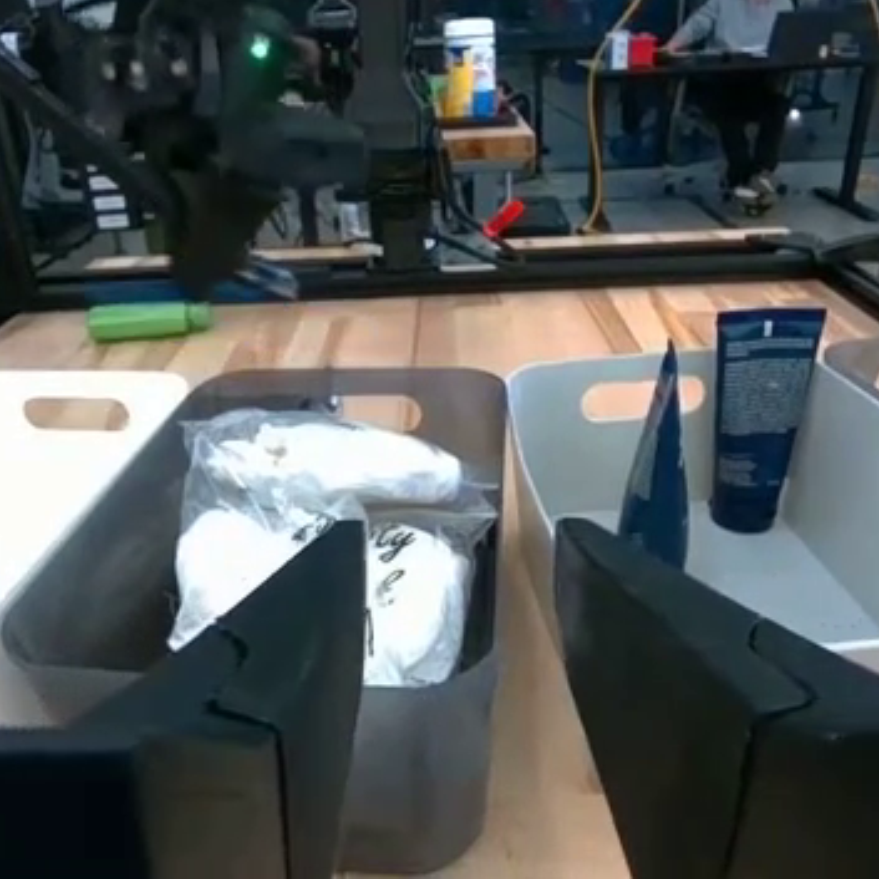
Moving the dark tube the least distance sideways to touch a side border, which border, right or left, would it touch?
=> Right.
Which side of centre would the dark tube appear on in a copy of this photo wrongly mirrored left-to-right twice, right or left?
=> Right.
